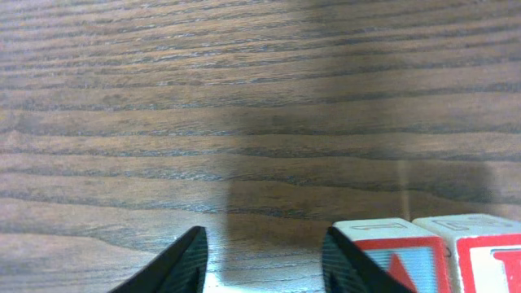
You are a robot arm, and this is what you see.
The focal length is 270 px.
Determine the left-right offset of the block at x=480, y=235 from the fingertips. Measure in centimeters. 6.9 centimeters to the right, approximately.
